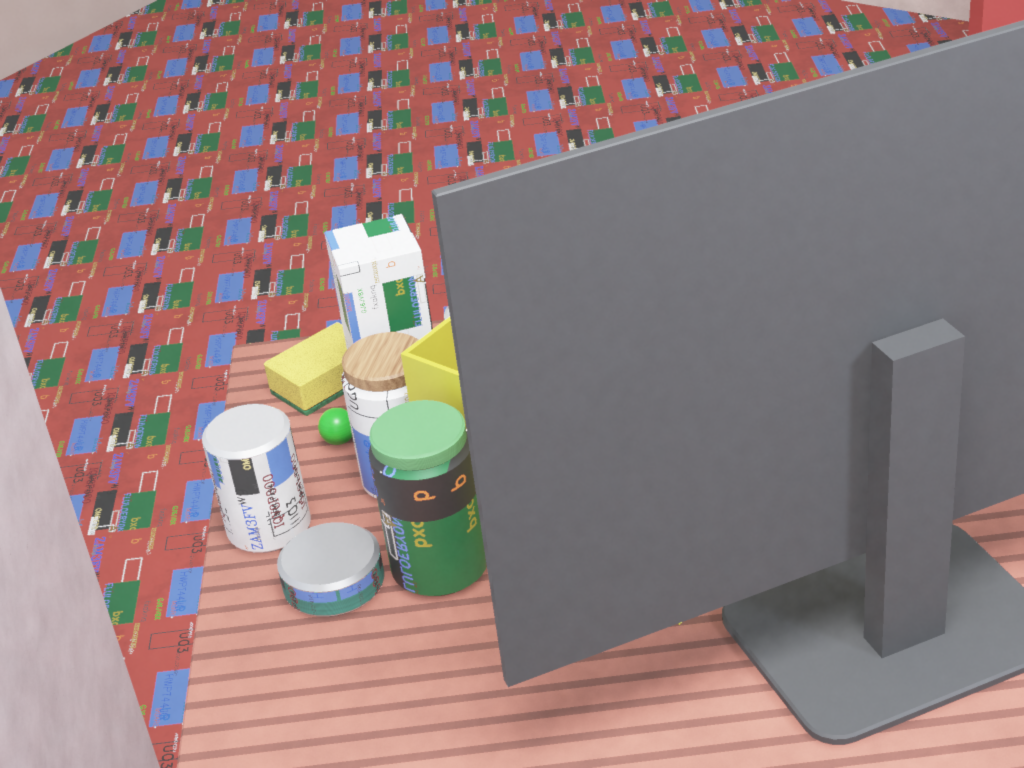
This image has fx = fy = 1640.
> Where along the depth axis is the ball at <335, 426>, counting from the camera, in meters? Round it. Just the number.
1.5
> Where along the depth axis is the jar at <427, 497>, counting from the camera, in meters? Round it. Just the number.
1.3
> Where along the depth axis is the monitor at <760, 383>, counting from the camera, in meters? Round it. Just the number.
1.1
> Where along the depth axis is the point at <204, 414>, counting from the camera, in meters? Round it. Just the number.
3.0
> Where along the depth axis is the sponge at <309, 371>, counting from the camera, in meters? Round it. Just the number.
1.6
